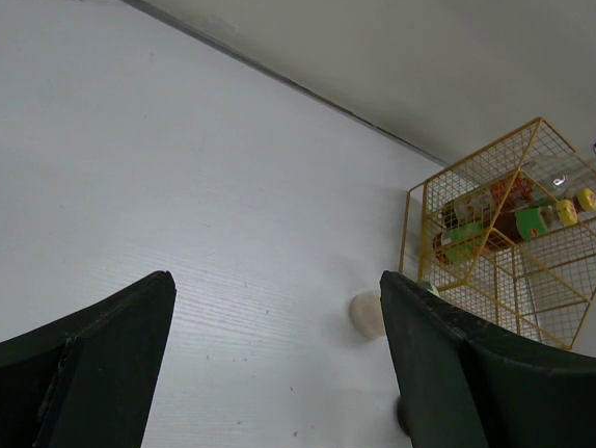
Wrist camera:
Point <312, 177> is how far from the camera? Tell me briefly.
The z-distance from the camera to point <312, 177> is 0.597 m.

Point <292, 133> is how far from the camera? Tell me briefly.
The z-distance from the camera to point <292, 133> is 0.605 m.

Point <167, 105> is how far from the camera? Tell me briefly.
The z-distance from the camera to point <167, 105> is 0.498 m.

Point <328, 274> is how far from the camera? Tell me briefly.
The z-distance from the camera to point <328, 274> is 0.546 m.

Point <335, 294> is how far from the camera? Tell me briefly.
The z-distance from the camera to point <335, 294> is 0.541 m.

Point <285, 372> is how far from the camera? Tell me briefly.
The z-distance from the camera to point <285, 372> is 0.456 m.

